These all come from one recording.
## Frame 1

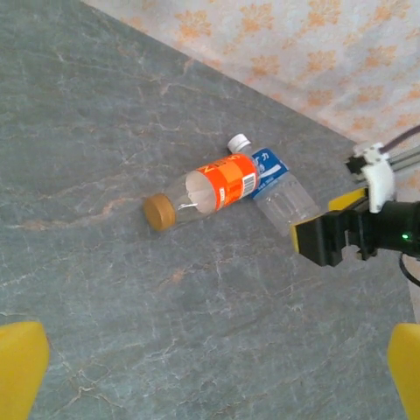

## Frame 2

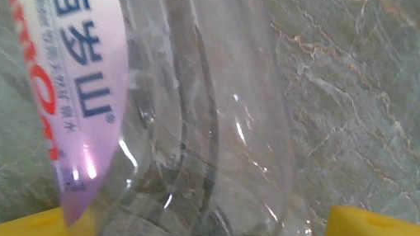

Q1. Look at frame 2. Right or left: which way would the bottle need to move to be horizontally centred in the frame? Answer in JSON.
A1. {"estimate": "right"}

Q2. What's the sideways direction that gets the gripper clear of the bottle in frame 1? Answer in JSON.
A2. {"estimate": "left"}

